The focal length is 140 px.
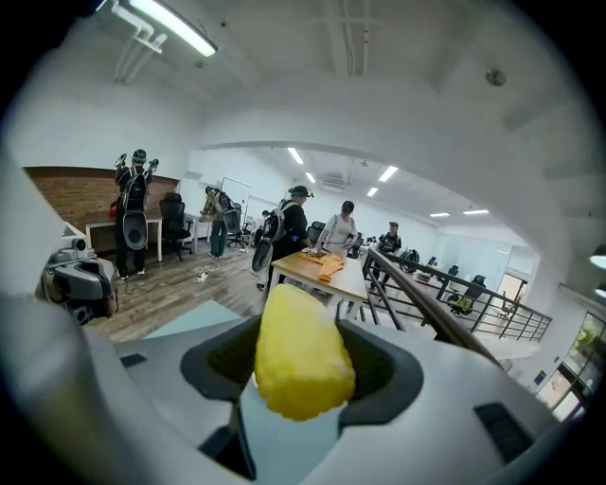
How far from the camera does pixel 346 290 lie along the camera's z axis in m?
1.007

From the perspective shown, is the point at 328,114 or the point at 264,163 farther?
the point at 264,163

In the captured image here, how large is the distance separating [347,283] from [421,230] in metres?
6.410

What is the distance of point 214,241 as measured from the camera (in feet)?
8.246

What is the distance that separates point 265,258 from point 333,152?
1.668m

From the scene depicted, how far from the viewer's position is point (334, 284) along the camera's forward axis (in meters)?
1.049

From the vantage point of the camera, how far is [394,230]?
277.3 centimetres

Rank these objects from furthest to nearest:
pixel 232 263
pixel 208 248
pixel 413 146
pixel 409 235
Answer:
pixel 409 235 > pixel 208 248 > pixel 232 263 > pixel 413 146

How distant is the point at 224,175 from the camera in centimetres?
306.3

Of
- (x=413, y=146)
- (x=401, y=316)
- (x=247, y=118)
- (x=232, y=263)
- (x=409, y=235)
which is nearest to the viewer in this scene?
(x=413, y=146)

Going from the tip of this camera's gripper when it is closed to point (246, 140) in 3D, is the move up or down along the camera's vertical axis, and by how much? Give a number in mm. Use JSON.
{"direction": "up", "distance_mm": 1641}

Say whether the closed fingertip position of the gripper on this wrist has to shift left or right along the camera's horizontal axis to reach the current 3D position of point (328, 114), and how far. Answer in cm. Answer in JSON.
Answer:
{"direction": "right", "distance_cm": 32.0}

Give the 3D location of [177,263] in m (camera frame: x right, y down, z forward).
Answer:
(-2.014, 0.291, 1.844)

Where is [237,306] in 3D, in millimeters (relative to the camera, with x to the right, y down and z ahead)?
(-783, 715, 1524)

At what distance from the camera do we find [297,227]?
166.3 cm

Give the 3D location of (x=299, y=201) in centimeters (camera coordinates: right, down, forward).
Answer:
(-5.3, -54.9, 173.4)

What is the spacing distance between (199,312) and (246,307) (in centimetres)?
125.6

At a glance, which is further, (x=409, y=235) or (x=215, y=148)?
(x=409, y=235)

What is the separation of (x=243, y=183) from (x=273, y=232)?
9.825ft

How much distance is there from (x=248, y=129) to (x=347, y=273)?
245.0 centimetres

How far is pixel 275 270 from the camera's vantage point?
116.7 centimetres

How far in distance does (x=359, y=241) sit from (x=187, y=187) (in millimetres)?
4330

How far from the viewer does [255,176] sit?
4.107m

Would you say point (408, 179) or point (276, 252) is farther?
point (408, 179)

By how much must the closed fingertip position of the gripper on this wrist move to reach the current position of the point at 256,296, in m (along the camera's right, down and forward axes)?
(-0.638, 0.642, 1.718)

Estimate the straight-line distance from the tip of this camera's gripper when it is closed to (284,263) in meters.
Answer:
1.112

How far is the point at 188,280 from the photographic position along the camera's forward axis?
5.266ft
